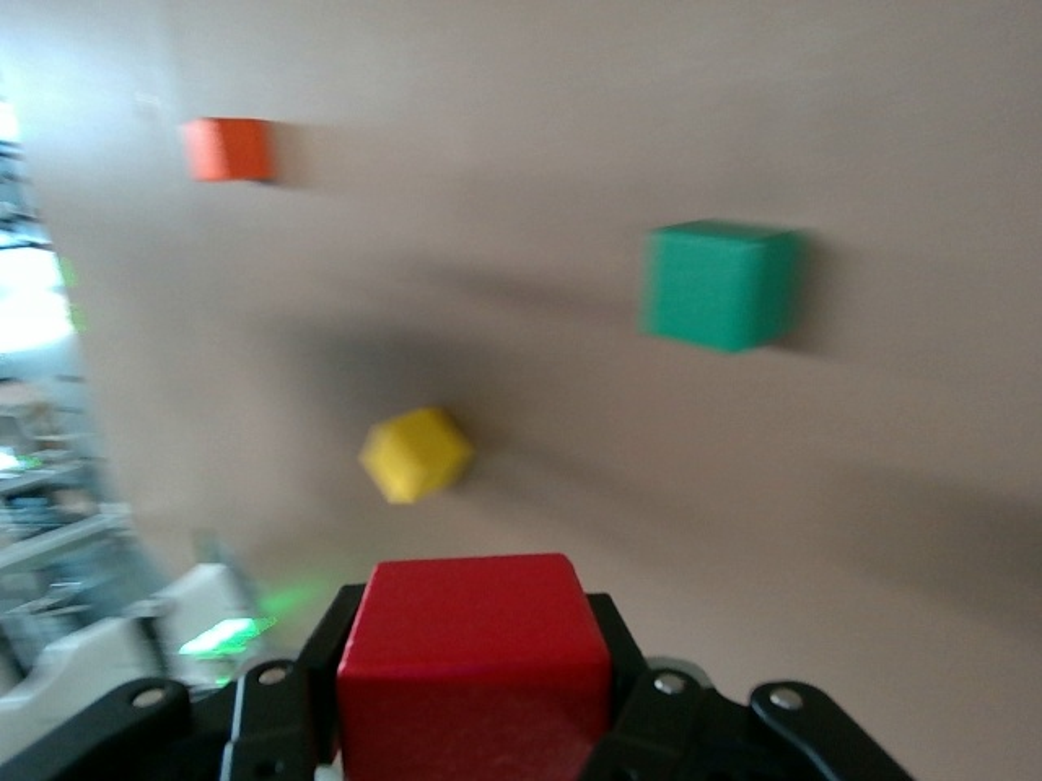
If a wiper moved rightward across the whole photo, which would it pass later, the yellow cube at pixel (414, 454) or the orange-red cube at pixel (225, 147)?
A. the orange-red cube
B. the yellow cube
B

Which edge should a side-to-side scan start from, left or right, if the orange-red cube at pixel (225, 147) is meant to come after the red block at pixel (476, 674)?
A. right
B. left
A

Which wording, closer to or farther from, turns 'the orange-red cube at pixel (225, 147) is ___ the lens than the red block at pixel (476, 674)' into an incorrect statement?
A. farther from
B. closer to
B

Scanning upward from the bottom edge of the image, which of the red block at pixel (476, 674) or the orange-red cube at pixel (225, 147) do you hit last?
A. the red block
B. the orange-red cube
B

